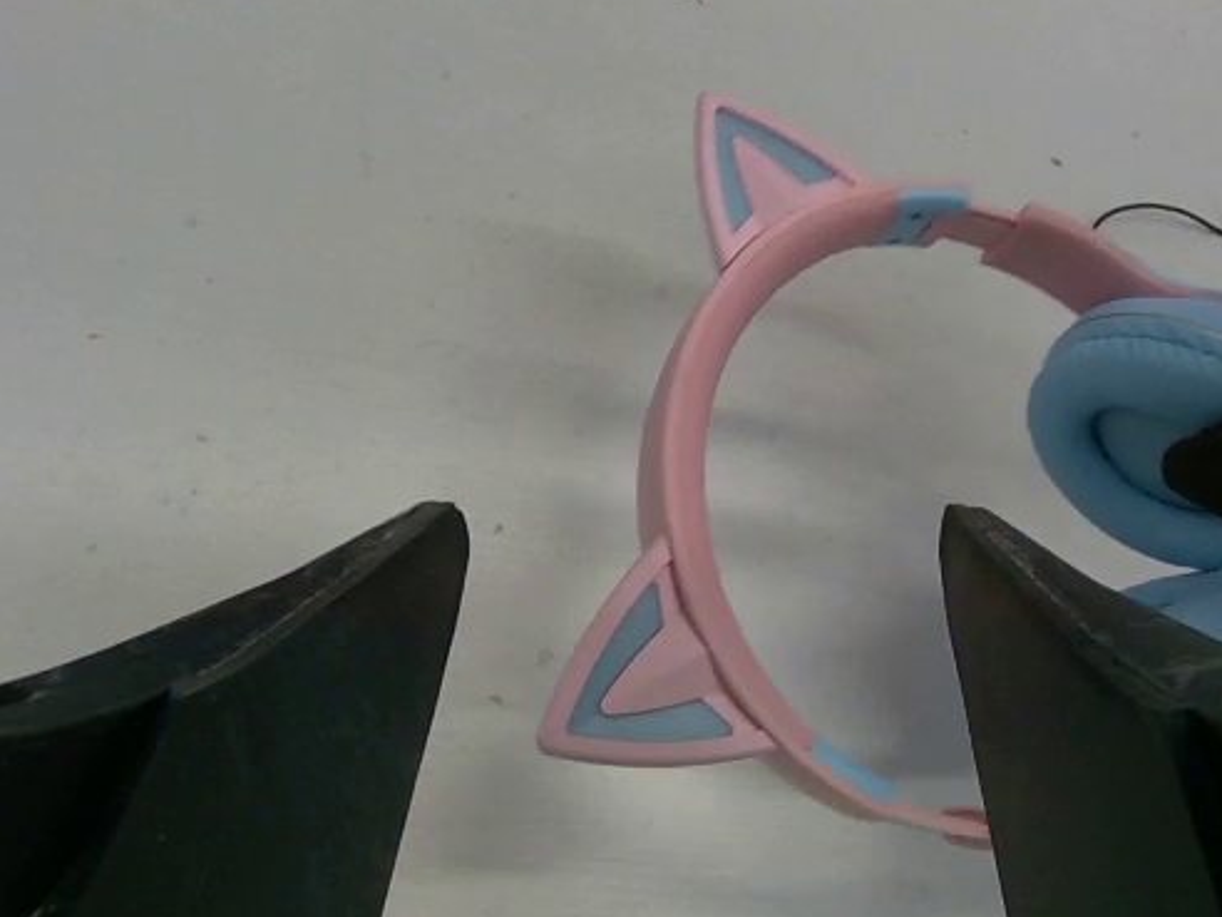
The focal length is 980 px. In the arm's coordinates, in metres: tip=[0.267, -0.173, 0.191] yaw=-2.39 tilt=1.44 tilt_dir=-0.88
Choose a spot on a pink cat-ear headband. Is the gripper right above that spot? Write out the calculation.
Pink cat-ear headband: at (704, 344)
Where the gripper would land: (564, 676)
Gap right in the image ≈ 0.019 m
Gap up in the image ≈ 0.073 m
Image right, in the arm's axes = (cos(yaw), sin(yaw)) = (cos(-2.39), sin(-2.39)) = (-0.731, -0.683)
Image up, in the arm's axes = (-sin(yaw), cos(yaw)) = (0.683, -0.731)
Move = gap right × image right + gap up × image up = 0.019 × (-0.731, -0.683) + 0.073 × (0.683, -0.731) = (0.036, -0.066) m
Target = tip + move = (0.267, -0.173) + (0.036, -0.066) = (0.303, -0.239) m
Length of the move = √(0.036² + (-0.066)²) = 0.075 m
Lined up (within 0.02 m)? 0.075 ≥ 0.02, so no
